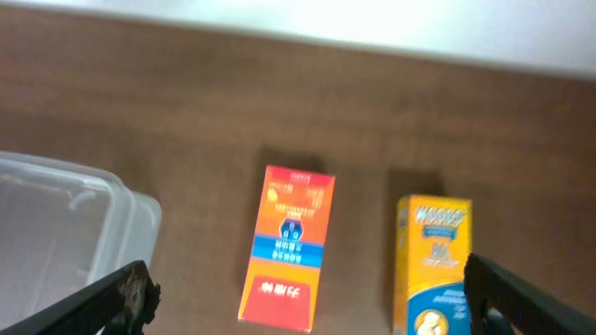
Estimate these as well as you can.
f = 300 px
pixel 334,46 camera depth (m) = 0.373
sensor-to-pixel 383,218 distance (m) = 0.325
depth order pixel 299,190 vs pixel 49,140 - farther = pixel 49,140
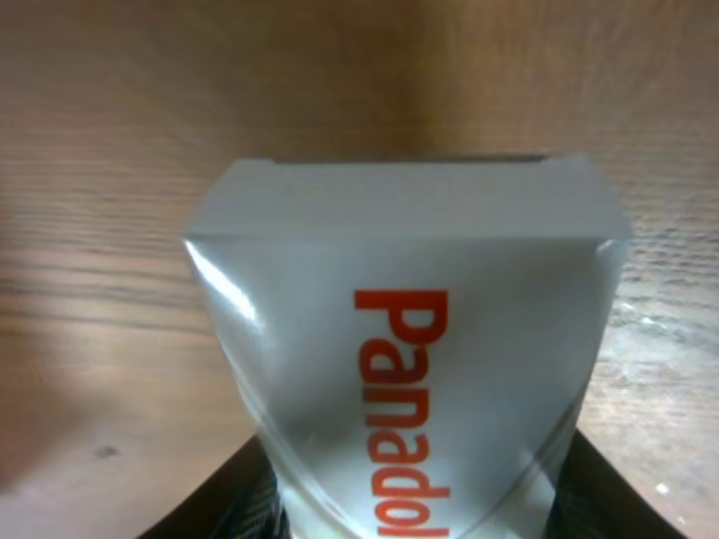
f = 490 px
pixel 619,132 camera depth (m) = 0.113
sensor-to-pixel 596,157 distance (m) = 0.116
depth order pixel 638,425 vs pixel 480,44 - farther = pixel 638,425
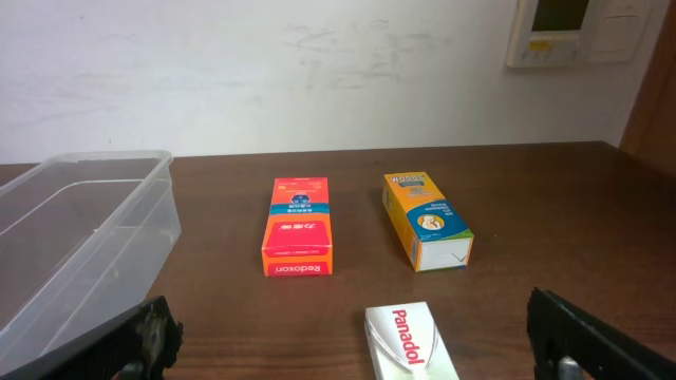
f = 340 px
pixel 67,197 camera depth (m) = 0.380
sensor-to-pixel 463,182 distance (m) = 0.519
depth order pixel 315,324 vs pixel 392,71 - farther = pixel 392,71
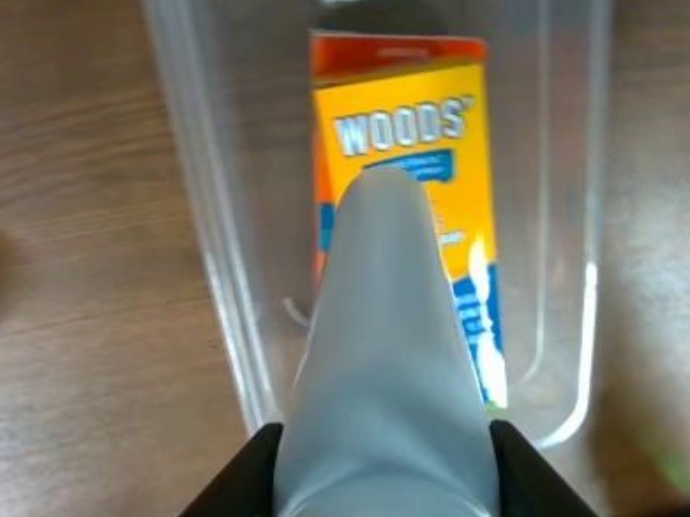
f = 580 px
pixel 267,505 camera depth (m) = 0.077
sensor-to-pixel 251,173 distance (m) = 0.276
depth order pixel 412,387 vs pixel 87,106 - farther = pixel 87,106
